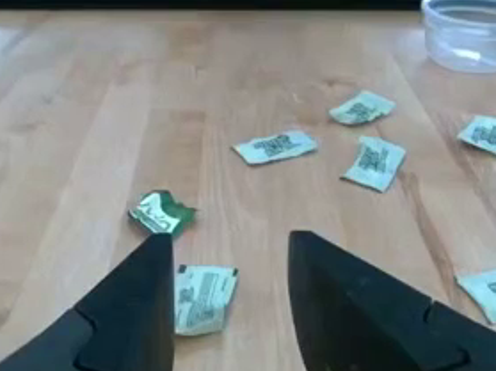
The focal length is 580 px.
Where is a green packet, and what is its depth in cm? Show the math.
Location: (159, 212)
Edges: (141, 199), (184, 228)
Apparent size = √((184 - 141)² + (228 - 199)²) = 52 px
Actual size ≈ 3.4 cm
Depth = focal length × actual size / apparent size = 580 × 3.4 / 52 = 37.9 cm
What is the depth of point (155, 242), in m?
0.101
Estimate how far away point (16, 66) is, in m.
0.601
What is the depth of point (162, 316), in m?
0.081
